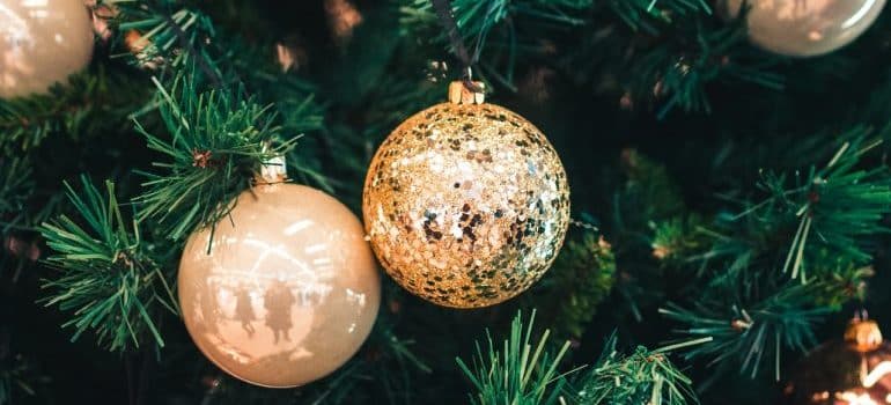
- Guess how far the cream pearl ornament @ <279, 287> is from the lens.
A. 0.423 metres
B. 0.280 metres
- A
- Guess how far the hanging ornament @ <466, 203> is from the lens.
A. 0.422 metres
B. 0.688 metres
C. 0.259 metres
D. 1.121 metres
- A
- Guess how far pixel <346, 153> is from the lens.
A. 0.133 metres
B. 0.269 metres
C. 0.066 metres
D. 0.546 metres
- D
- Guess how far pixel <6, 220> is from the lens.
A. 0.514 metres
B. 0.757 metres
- A
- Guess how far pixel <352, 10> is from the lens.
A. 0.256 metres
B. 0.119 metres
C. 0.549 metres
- C
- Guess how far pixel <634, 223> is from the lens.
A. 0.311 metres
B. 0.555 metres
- B
